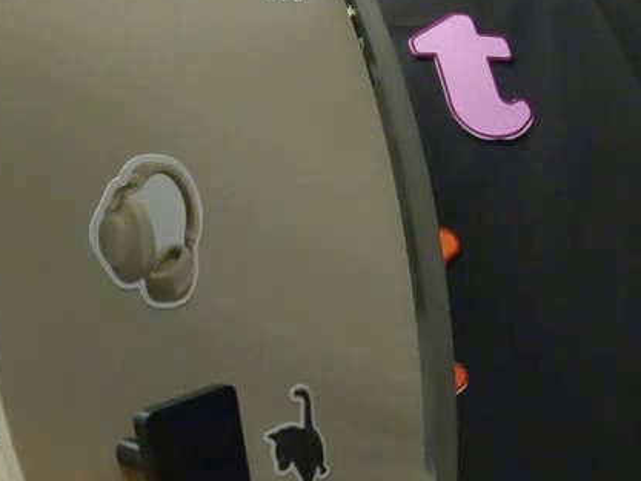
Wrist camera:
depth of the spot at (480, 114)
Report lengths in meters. 0.801 meters
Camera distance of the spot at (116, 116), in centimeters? 14.6 centimeters
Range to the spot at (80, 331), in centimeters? 12.2 centimeters
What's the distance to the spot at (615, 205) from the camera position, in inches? 30.4 inches
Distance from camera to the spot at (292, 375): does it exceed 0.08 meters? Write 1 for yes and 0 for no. 1
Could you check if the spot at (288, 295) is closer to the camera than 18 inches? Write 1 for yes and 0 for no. 1
